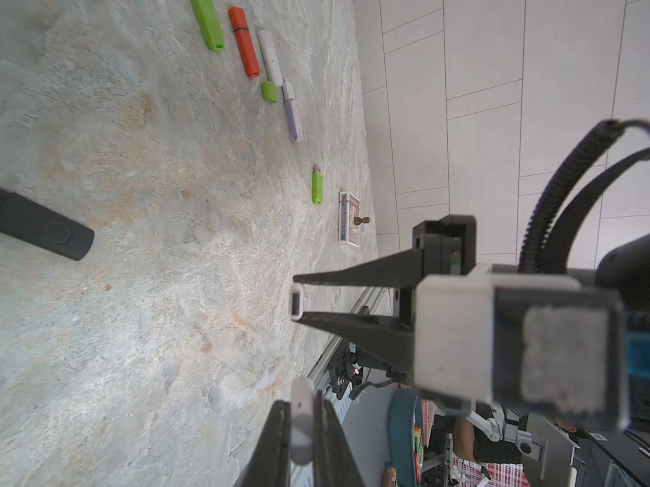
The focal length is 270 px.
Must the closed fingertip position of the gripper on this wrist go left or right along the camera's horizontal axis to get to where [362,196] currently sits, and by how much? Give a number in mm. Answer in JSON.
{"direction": "right", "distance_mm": 86}

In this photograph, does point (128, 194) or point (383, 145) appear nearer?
point (128, 194)

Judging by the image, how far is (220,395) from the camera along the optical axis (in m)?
0.234

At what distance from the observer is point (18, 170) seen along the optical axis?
124 millimetres

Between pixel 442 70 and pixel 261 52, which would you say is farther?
pixel 442 70

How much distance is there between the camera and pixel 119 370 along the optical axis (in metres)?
0.161

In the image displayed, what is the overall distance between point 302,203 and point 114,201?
23.6cm

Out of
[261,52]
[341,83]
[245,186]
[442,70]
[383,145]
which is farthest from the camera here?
[383,145]

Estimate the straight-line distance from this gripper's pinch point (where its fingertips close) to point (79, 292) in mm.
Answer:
145

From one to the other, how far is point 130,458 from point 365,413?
1.574 feet

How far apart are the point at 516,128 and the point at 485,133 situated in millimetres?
55

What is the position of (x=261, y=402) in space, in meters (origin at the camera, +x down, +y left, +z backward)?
(0.162, 0.070, -0.284)

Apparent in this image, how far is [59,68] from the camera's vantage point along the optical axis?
141mm

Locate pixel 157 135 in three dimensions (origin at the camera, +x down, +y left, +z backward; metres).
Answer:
(-0.072, 0.121, -0.190)

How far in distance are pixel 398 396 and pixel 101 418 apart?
74.4 cm

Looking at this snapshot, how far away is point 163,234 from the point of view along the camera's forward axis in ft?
0.625

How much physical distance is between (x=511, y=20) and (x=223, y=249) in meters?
0.678

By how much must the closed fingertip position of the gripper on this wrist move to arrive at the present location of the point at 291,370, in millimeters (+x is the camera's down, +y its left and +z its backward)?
(98, 37, -246)

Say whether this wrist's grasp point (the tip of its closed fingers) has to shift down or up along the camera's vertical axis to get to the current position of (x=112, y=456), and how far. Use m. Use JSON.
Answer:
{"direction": "down", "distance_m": 0.070}

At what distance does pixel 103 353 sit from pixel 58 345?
0.024 metres

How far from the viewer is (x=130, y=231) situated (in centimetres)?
17.0

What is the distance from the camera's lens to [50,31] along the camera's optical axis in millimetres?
139

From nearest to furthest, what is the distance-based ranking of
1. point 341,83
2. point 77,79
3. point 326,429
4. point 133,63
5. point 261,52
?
point 326,429, point 77,79, point 133,63, point 261,52, point 341,83

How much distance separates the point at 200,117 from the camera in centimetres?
22.4

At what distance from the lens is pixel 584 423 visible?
0.066 metres

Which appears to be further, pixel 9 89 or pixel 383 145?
pixel 383 145

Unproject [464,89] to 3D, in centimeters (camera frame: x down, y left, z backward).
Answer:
(-30.6, -29.3, -62.0)
